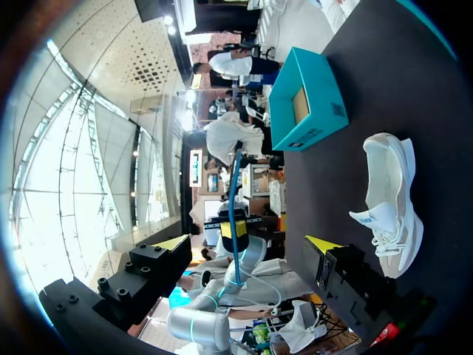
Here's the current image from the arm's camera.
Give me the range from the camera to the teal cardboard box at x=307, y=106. 59.1 centimeters
